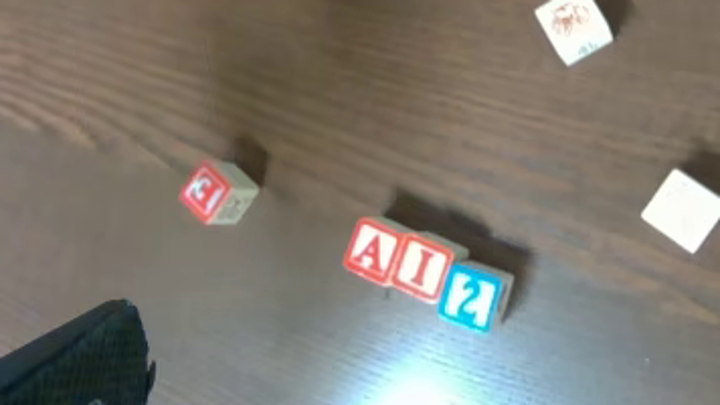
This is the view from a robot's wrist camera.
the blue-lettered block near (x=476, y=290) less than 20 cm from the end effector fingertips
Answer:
No.
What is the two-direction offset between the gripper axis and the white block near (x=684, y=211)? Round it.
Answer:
Right 0.11 m, down 0.11 m.
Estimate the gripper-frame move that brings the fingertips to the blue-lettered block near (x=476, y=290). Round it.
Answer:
Right 0.01 m, down 0.16 m, forward 0.20 m.
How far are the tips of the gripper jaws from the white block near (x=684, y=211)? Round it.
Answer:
Around 0.25 m.
